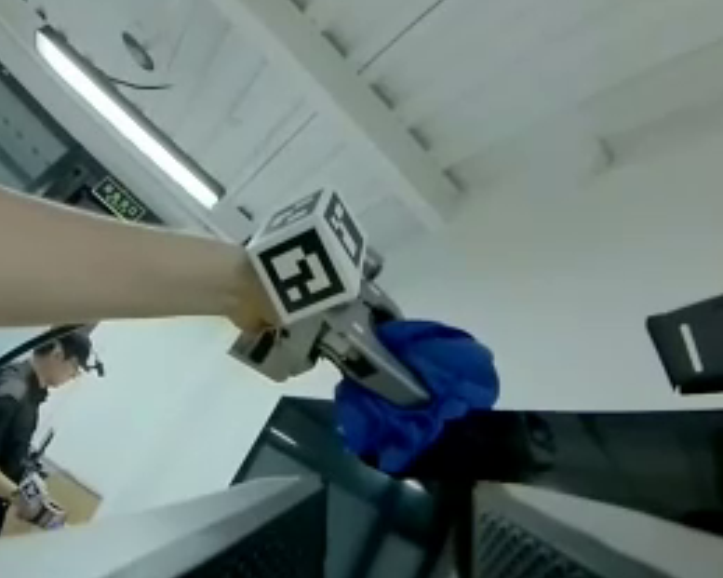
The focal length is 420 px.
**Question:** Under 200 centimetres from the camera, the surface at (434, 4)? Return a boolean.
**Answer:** True

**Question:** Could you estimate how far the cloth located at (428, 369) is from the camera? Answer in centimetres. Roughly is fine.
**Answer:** Roughly 36 centimetres.

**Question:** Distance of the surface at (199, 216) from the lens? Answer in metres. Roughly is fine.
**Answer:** Roughly 2.73 metres.

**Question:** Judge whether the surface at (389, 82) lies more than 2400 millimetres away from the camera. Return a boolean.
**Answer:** False

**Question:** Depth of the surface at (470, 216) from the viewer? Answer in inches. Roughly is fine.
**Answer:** Roughly 63 inches.

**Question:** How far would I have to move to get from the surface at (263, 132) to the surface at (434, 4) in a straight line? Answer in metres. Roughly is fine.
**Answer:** Roughly 1.15 metres.

